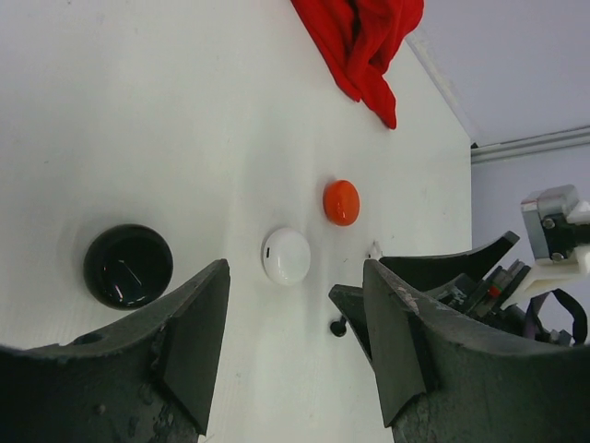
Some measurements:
Q: Is the spot at pixel x=397, y=288 out past 20 cm from the camera? Reply YES or NO.
A: NO
Q: Can you estimate how far the spot at pixel x=397, y=288 is from the spot at pixel x=70, y=17? A rough figure will do.
A: Just about 23 cm.
Q: Checking: how far is the spot at pixel x=8, y=211 from my camera right now? A rough figure will do.
A: It's roughly 17 cm from the lens.
Q: Depth reading at the spot at pixel x=363, y=22? A rough figure will do.
A: Close to 38 cm.
Q: how far apart the spot at pixel x=363, y=22 and the spot at pixel x=235, y=394
A rough figure will do.
A: Best guess: 38 cm.
Q: distance from camera to the spot at pixel x=57, y=143? A rough figure will do.
A: I'd say 19 cm.
Q: Say the depth of the spot at pixel x=70, y=17. A rough figure will do.
A: Depth: 20 cm.
Q: Say the depth of the spot at pixel x=235, y=394. A rough figure will do.
A: 27 cm, roughly.
